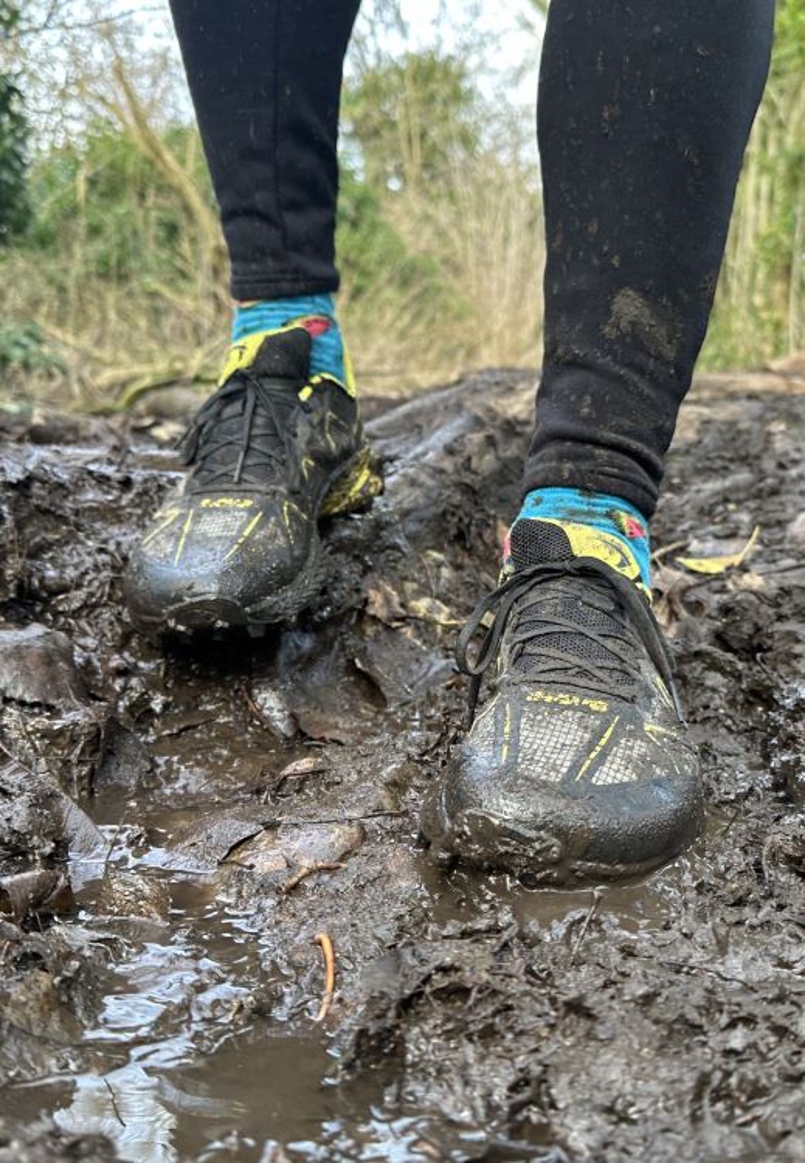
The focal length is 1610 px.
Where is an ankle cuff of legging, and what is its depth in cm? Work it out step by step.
Pixel: (279, 286)
Edges: (230, 287), (338, 282)
Apparent span = √((338 − 230)² + (287 − 282)²) = 108 px
True span ≈ 6.2 cm
Depth = focal length × true span ÷ apparent span = 1610 × 6.2 ÷ 108 = 92.4 cm
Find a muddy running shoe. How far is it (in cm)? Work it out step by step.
Pixel: (568, 724)
Edges: (565, 883), (571, 529)
Apparent span = √((571 − 565)² + (883 − 529)²) = 354 px
True span ≈ 15.5 cm
Depth = focal length × true span ÷ apparent span = 1610 × 15.5 ÷ 354 = 70.5 cm
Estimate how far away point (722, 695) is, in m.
0.853
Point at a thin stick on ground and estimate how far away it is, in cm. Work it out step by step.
Pixel: (328, 974)
Edges: (323, 1021), (328, 934)
Apparent span = √((328 − 323)² + (1021 − 934)²) = 87 px
True span ≈ 3.5 cm
Depth = focal length × true span ÷ apparent span = 1610 × 3.5 ÷ 87 = 64.8 cm
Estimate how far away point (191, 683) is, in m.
0.878
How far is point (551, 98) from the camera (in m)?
0.748
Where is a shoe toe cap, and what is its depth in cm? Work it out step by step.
Pixel: (565, 810)
Edges: (425, 813), (701, 807)
Apparent span = √((701 − 425)² + (813 − 807)²) = 276 px
True span ≈ 11.6 cm
Depth = focal length × true span ÷ apparent span = 1610 × 11.6 ÷ 276 = 67.7 cm
